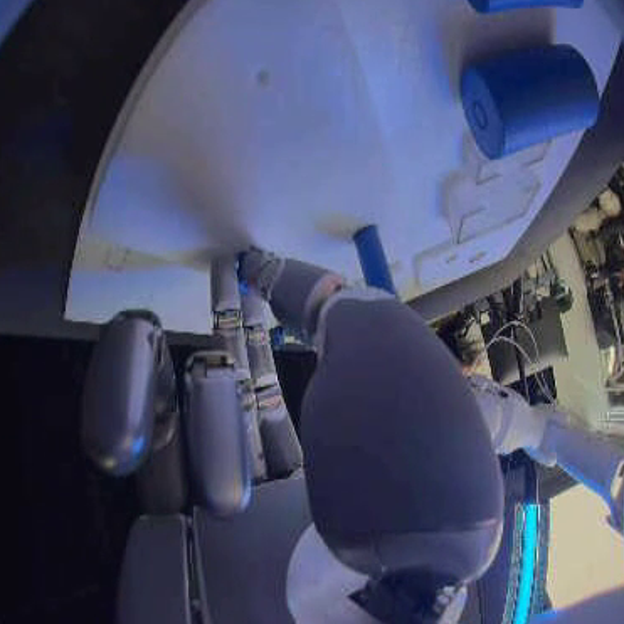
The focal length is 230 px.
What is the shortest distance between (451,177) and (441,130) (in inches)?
1.55

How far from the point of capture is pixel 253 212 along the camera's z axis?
106mm

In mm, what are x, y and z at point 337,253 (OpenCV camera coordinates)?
(19, -35, 165)

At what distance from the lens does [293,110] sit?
7.0 cm

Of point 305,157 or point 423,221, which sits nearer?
point 305,157

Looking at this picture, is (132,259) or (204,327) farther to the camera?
(204,327)

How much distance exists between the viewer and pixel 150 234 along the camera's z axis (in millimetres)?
91

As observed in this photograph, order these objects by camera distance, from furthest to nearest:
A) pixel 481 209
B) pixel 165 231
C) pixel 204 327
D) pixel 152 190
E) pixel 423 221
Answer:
pixel 204 327 → pixel 423 221 → pixel 481 209 → pixel 165 231 → pixel 152 190

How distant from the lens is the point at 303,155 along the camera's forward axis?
8.9 cm

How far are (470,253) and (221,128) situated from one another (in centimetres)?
26.3

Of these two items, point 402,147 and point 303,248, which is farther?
point 303,248

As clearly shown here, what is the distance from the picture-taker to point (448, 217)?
0.16 metres

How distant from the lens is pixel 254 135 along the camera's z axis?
0.07m

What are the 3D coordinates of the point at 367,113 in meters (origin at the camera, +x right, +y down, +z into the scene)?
(0.022, -0.065, 0.079)

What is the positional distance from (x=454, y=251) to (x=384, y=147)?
16.2 centimetres

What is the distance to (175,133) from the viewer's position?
6.1 centimetres

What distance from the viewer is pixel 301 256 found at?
6.04 inches

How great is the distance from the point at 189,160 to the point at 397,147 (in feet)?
0.30

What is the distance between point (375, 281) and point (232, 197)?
81mm

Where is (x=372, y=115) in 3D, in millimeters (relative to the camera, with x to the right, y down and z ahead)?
(25, -66, 80)

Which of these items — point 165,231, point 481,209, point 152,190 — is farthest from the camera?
point 481,209

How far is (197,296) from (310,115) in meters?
0.13

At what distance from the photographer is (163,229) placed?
0.305ft
